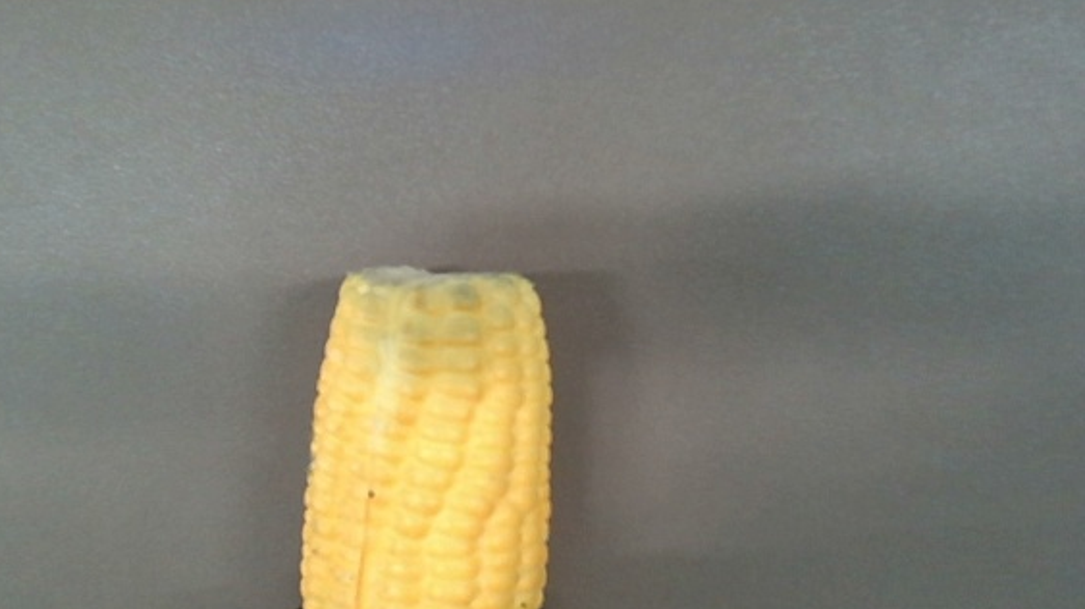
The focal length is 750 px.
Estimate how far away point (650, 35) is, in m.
0.141
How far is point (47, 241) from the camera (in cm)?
15.7
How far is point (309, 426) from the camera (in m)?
0.163
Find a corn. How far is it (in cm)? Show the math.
Position in the image: (426, 490)
Edges: (304, 552), (544, 565)
Apparent size = √((544 - 304)² + (565 - 552)²) = 240 px
Real size ≈ 4.4 cm
Depth = focal length × real size / apparent size = 750 × 4.4 / 240 = 13.8 cm
